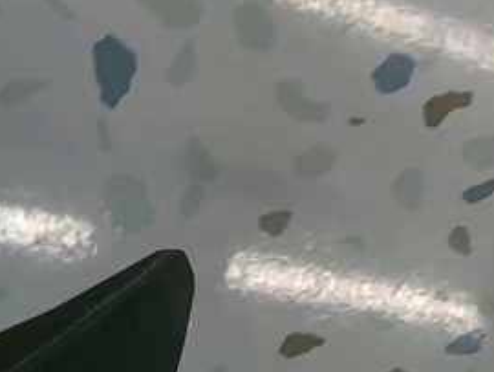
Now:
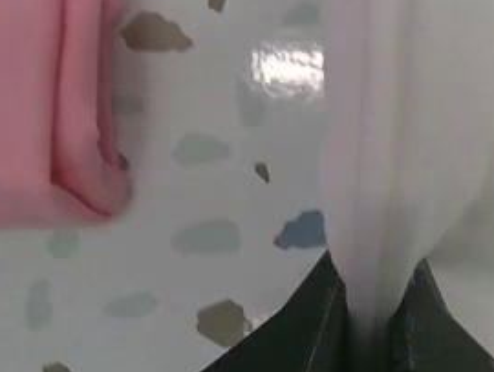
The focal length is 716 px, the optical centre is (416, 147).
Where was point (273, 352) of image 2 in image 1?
on the gripper
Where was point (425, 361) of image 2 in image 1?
on the gripper
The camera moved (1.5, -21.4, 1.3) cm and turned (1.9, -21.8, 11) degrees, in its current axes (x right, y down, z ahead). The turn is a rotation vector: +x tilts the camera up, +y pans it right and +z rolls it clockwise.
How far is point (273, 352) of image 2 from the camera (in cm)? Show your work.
Same point in image 1: it moves with the camera, so can't triangulate
Depth ≈ 9.0 cm
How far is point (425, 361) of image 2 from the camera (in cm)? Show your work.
Same point in image 1: it moves with the camera, so can't triangulate
Depth ≈ 8.7 cm
